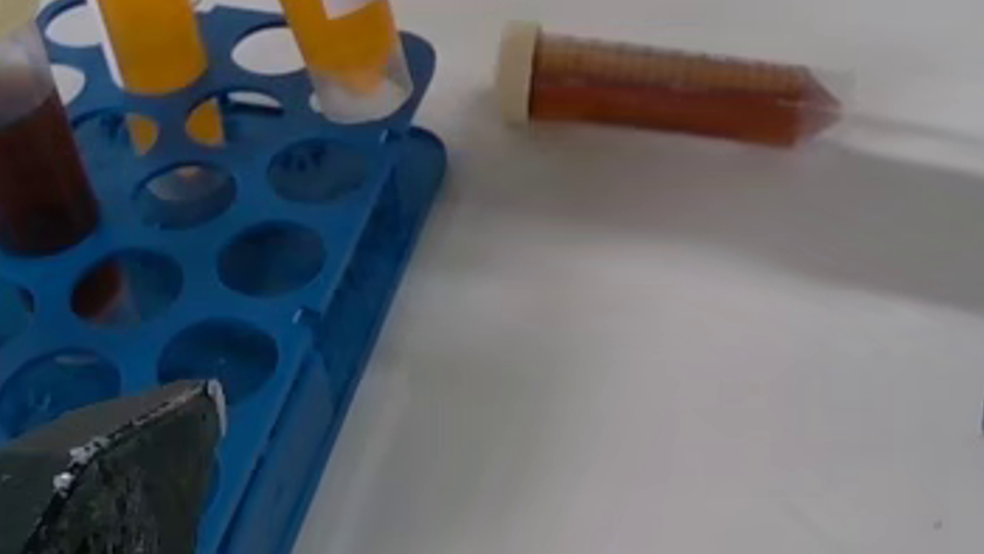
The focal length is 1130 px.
the dark red-brown tube grasp width - 2.6 cm
the dark red-brown tube depth (from camera) - 36.6 cm
